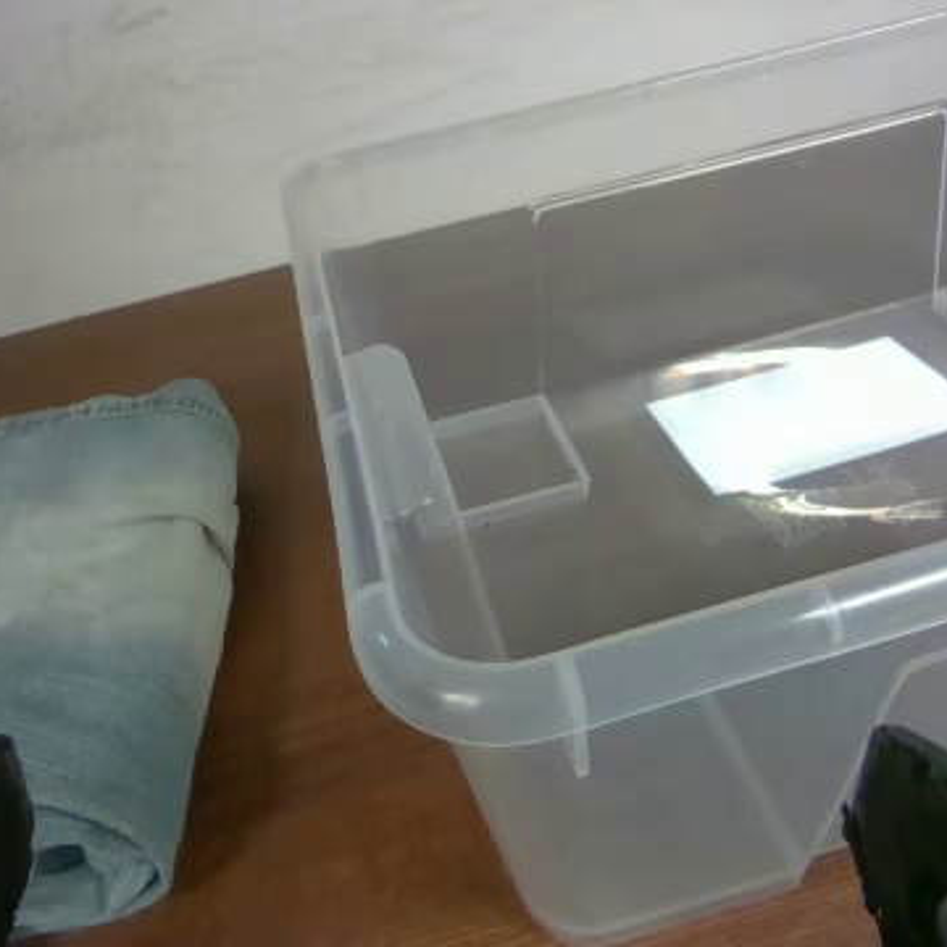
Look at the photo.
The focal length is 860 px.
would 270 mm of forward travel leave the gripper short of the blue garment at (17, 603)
No

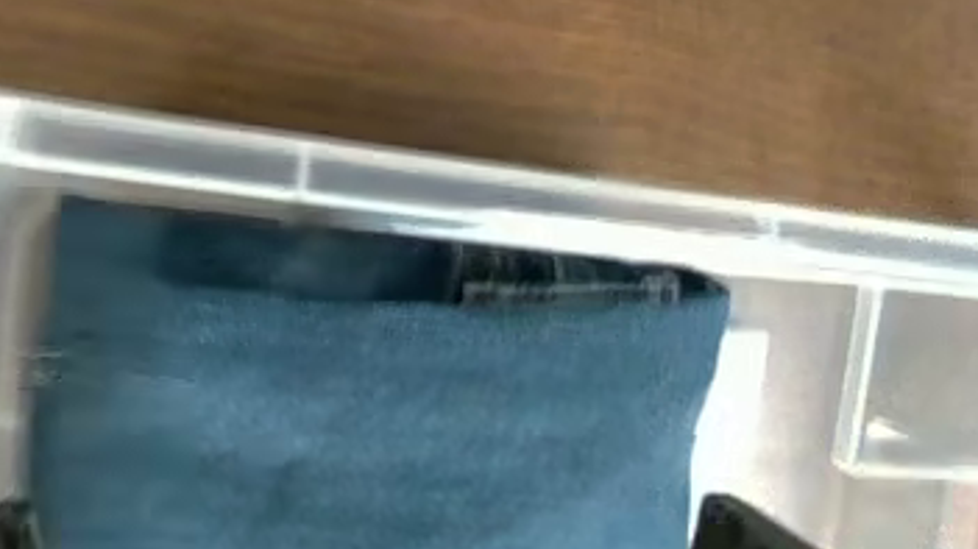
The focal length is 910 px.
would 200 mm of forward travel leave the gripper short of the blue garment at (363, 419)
No

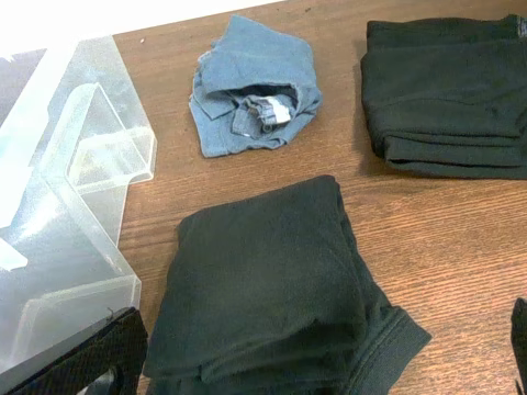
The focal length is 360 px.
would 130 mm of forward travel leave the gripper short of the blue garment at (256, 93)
Yes

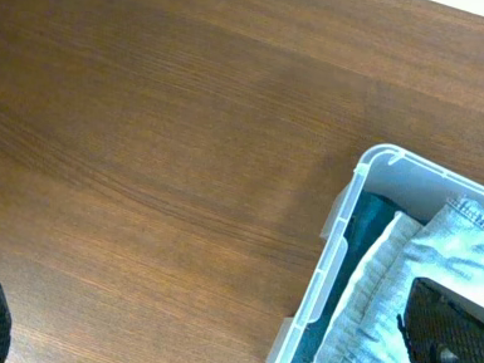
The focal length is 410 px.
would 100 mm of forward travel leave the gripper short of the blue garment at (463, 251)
Yes

